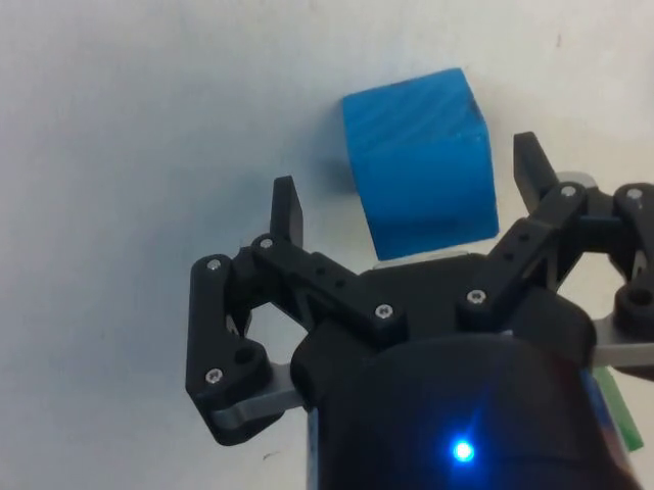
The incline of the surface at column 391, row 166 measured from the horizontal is 4 degrees.
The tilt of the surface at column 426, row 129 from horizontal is 90 degrees.
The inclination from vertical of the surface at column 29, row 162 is 90 degrees.
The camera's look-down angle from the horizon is 51 degrees.
